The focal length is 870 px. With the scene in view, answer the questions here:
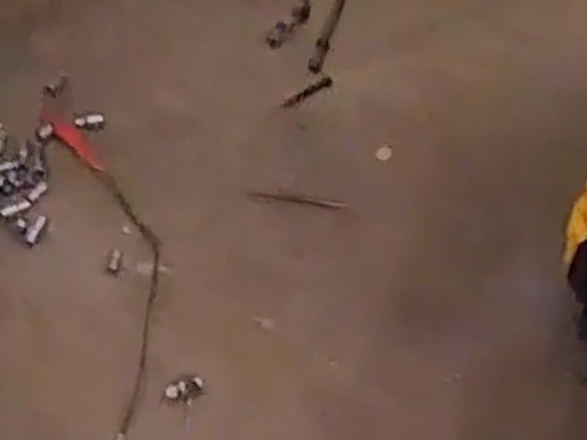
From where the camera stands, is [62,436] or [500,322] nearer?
[62,436]

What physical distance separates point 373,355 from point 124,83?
546mm

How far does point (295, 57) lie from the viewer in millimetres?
1344

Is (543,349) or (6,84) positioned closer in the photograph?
(543,349)

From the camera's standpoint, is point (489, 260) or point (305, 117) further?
point (305, 117)

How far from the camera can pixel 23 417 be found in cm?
97.9

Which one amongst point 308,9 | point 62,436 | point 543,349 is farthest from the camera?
point 308,9

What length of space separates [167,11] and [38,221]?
1.432 ft

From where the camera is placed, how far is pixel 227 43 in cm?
135.5

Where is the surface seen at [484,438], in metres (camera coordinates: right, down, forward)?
(0.232, 0.267, 1.064)

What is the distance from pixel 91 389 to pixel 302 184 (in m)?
0.43

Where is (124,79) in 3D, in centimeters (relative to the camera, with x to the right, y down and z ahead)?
(-25.3, -20.8, 130.0)

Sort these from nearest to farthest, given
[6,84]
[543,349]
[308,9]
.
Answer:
[543,349], [6,84], [308,9]

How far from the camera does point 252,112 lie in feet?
4.29

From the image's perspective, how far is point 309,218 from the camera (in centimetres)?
123.1

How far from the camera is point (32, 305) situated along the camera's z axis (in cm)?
103.7

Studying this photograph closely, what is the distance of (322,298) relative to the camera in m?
1.16

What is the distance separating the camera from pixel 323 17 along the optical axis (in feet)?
4.56

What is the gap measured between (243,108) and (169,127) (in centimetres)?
11.8

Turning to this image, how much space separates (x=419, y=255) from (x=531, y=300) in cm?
15.7

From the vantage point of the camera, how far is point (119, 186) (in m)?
1.20

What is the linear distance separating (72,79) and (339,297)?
51.3 centimetres

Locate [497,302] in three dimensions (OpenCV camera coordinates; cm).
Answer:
(26.3, 10.8, 114.3)
